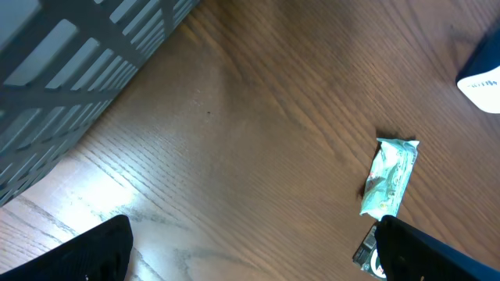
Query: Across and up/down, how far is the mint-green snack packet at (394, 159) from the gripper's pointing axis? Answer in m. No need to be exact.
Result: 0.19 metres right / 0.10 metres down
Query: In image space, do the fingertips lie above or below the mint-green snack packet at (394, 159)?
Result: below
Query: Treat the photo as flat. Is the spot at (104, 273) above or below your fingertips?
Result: below
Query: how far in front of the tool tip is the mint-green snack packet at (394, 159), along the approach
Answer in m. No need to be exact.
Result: 0.22 metres
